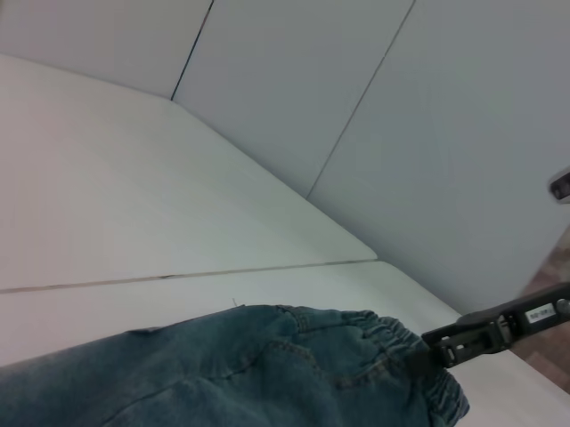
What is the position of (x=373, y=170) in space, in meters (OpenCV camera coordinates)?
(0.152, -0.073, 0.870)

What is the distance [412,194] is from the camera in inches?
33.12

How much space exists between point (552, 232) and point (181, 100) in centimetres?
68.8

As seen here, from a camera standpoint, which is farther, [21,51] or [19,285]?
[21,51]

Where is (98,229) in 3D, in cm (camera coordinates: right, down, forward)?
(-16.3, 1.3, 49.4)

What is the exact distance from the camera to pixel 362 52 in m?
0.863

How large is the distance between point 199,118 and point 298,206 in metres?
0.312

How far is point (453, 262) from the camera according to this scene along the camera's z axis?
816 millimetres

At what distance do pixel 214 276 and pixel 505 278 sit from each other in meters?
0.470

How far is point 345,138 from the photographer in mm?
891

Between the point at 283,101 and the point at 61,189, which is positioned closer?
the point at 61,189

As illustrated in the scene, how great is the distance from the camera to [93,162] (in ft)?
2.050

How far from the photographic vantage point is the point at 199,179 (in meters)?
0.750

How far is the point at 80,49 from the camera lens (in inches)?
33.98

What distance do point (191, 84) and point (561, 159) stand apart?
25.57 inches

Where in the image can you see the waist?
[392,342]

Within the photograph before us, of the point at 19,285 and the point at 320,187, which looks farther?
the point at 320,187

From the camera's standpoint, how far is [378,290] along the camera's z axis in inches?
27.54
